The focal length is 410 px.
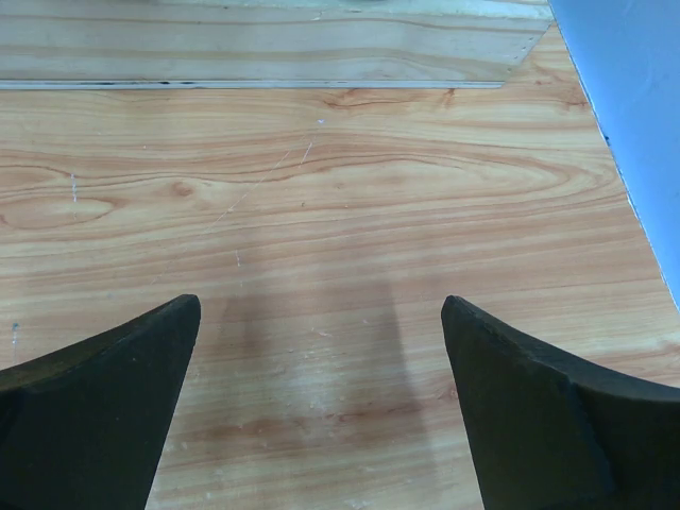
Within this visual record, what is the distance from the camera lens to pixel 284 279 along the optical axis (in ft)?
0.632

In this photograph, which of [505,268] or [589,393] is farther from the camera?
[505,268]

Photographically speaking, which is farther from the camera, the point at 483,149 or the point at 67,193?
the point at 483,149

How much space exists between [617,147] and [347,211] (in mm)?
259

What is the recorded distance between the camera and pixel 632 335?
0.729ft

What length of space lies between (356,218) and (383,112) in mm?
71

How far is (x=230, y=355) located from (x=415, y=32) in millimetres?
182

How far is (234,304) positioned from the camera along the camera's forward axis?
18.4cm

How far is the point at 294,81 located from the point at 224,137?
0.051 metres

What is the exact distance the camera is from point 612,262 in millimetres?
236

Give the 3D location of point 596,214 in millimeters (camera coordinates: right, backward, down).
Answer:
(156, -246, -23)

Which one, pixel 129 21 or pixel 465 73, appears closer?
pixel 129 21

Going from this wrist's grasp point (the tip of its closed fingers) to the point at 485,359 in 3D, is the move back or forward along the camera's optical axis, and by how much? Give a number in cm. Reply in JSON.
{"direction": "back", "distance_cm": 4.0}

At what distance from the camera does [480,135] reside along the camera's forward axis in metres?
0.248

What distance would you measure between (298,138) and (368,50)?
0.192 ft

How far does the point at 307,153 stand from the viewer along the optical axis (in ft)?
0.717

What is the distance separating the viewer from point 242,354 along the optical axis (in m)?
0.178

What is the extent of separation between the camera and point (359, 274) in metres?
0.201

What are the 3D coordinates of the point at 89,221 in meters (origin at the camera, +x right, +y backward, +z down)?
(-0.111, -0.184, -0.014)

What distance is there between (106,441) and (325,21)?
189 millimetres

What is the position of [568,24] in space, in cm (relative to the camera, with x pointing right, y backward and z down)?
(20.4, -35.9, -20.0)

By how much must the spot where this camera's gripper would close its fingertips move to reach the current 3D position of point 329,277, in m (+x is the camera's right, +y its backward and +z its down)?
(0.003, -0.049, -0.007)

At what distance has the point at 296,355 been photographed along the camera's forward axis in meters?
0.182

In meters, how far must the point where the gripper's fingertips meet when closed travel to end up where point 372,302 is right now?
0.054

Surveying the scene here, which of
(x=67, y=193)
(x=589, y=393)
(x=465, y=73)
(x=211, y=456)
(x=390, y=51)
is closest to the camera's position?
(x=589, y=393)

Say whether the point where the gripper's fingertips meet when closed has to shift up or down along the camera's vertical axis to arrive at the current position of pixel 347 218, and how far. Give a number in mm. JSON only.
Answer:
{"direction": "up", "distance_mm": 37}

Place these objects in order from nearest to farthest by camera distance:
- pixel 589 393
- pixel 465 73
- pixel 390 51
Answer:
pixel 589 393 → pixel 390 51 → pixel 465 73
